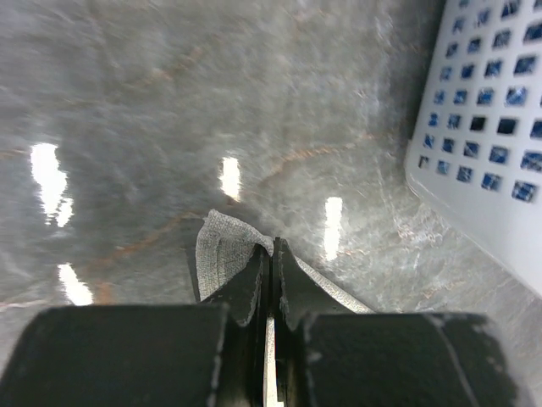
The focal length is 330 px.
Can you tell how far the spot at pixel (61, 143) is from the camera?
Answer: approx. 114 millimeters
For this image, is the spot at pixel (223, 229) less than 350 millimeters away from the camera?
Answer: yes
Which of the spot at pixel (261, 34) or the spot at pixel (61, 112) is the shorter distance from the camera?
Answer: the spot at pixel (61, 112)
